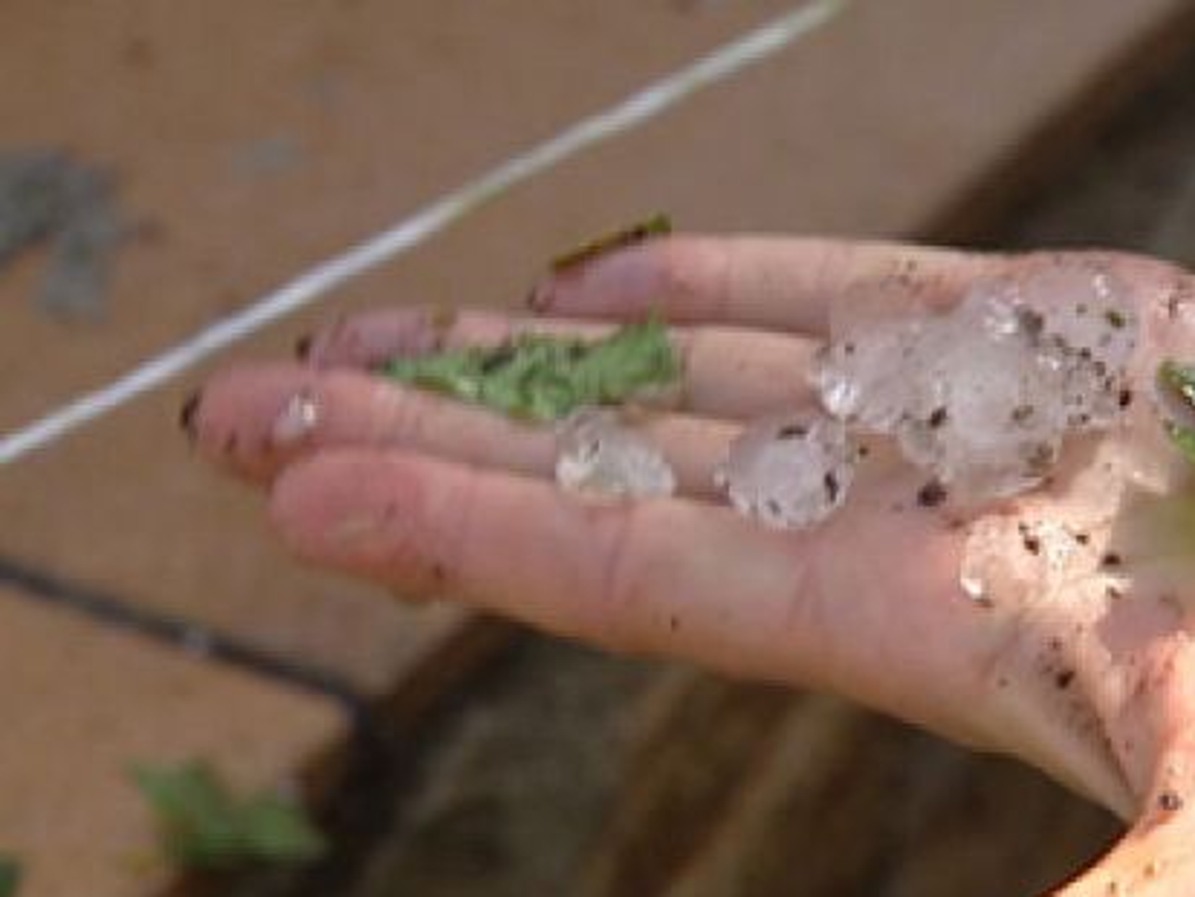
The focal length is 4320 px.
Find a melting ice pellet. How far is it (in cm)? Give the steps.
Pixel: (788, 470)
Edge pixels: (721, 487), (852, 452)
Size in the image = √((852 - 721)² + (487 - 452)²) = 136 px
Real size ≈ 1.8 cm
Depth = focal length · real size / size in the image = 4320 · 1.8 / 136 = 57.2 cm
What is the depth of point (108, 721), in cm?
62.6
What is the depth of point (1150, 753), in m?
0.511
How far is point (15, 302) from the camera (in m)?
0.705
